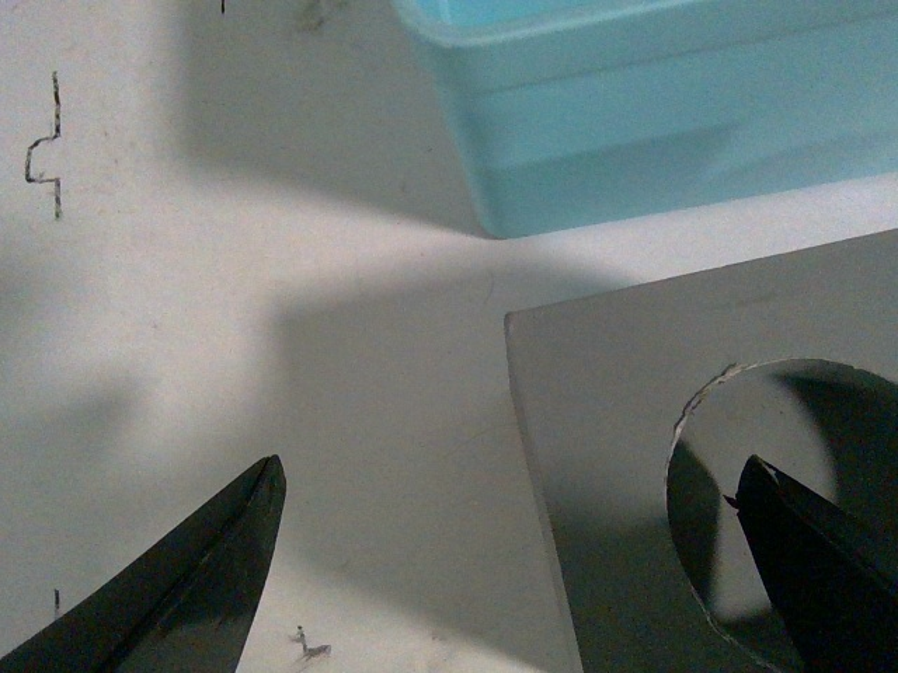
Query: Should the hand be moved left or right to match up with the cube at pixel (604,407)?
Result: right
